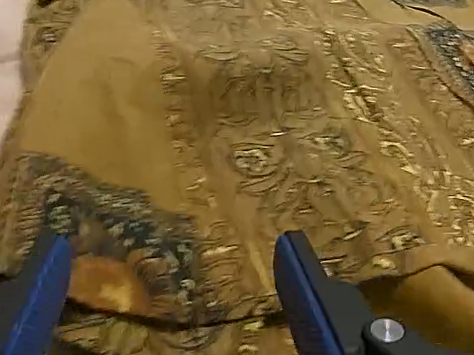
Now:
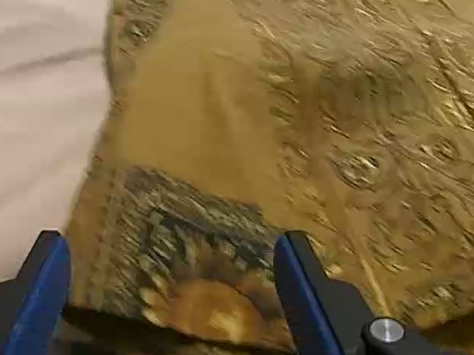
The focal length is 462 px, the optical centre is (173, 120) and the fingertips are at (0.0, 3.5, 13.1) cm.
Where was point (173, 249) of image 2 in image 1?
[68, 227]
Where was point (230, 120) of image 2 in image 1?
[125, 116]
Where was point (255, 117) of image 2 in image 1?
[149, 112]
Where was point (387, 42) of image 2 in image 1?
[287, 42]
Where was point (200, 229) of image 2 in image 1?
[92, 210]
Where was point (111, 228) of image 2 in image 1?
[14, 208]
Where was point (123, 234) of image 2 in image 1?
[25, 213]
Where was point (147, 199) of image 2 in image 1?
[46, 184]
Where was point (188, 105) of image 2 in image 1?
[86, 103]
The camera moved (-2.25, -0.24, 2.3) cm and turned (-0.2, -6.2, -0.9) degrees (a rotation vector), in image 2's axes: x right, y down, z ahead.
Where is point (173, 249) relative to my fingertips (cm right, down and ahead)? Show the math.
In image 1: (68, 227)
Lens distortion: too large to triangulate
Depth ≈ 14.3 cm
Right of the camera = (x - centre x) × depth / focal length = (173 - 173) × 14.3 / 462 = 0.0 cm
Down from the camera = (y - centre y) × depth / focal length = (249 - 120) × 14.3 / 462 = 4.0 cm
Offset = (right, down, depth) - fingertips = (0.0, 4.0, 14.3) - (0.0, 3.5, 13.1) = (0.0, 0.5, 1.2) cm
Between the fingers? maybe
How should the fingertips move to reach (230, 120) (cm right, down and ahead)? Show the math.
In image 1: (125, 116)
Lens distortion: small
Corrected for the turn = (125, 116) rotated by (0.2, 6.2, 0.9) degrees = (175, 114)
Shift in x = 175 - 230 = -55 px
Pixels from centre = 175 - 173 = 2 px
Depth = (focal length × move right - pixels from centre × move ahead) / shift = (462 × (-2.25) - 2 × 2.3) / (-55) = (-1039.5 - 4.6) / (-55) = -1044.1 / (-55) = 19.0 cm
Right of the camera = (x - centre x) × depth / focal length = (230 - 173) × 19.0 / 462 = 2.3 cm
Down from the camera = (y - centre y) × depth / focal length = (120 - 120) × 19.0 / 462 = 0.0 cm
Offset = (right, down, depth) - fingertips = (2.3, 0.0, 19.0) - (0.0, 3.5, 13.1) = (2.3, -3.5, 5.9) cm
Between the fingers? no
